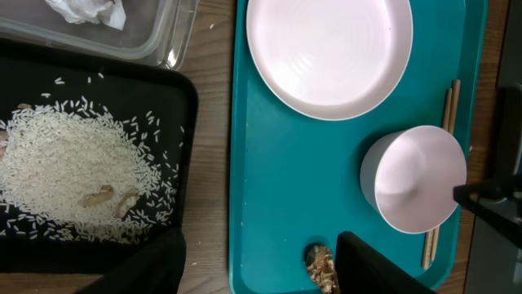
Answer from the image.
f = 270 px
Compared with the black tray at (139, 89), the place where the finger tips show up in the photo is lower.
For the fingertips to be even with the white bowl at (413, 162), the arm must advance 21.6 cm.
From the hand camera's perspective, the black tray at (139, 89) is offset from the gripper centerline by 1.1 cm up.
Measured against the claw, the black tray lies left.
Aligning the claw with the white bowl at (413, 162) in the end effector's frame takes 19.0 cm to the right and 8.9 cm down.
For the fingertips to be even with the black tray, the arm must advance 18.3 cm.
